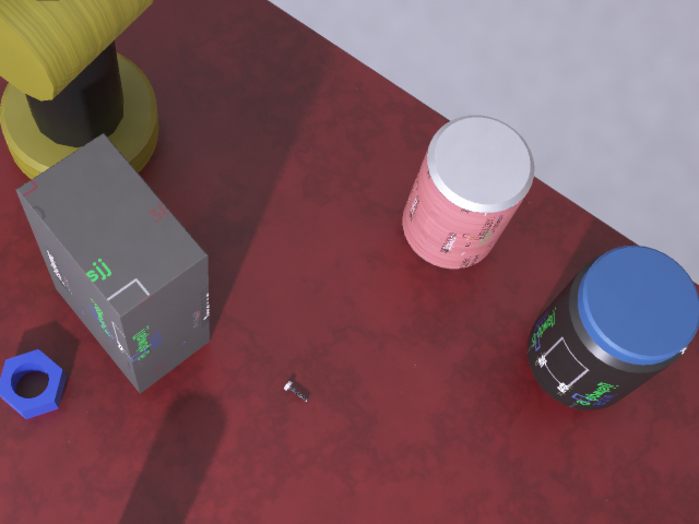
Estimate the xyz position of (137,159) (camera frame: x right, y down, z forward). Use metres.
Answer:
(-0.156, -0.075, 0.766)

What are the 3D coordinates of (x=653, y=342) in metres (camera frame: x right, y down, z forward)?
(0.190, 0.050, 0.651)

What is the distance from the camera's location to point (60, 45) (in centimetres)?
60.7

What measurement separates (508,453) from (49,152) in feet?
1.288

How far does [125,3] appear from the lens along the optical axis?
25.03 inches

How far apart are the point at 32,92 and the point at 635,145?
134.8 cm

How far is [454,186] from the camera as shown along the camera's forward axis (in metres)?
0.692

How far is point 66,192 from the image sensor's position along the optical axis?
59.8 centimetres

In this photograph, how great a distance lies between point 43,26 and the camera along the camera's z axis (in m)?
0.597

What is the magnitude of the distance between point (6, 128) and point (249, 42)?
0.680 feet

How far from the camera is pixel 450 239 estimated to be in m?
0.738

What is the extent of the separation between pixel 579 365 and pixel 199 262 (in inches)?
10.40

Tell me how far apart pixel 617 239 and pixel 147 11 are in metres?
0.417

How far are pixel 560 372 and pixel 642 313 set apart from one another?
84 mm

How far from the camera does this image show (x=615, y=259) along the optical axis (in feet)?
2.196

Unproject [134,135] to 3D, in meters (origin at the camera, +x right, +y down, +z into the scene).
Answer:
(-0.157, -0.092, 0.761)

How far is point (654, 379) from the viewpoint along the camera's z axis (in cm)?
77.6

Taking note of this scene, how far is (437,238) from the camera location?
0.746 meters
